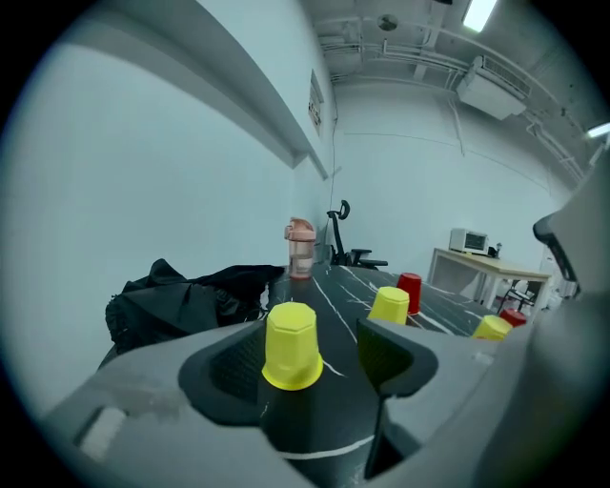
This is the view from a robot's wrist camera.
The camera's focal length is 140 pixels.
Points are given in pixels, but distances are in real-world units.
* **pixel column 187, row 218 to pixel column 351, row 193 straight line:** 1.62 m
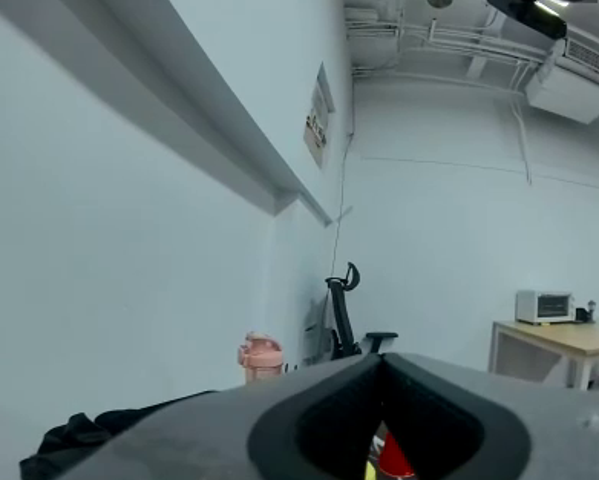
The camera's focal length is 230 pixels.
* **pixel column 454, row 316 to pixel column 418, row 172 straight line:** 1.24 m
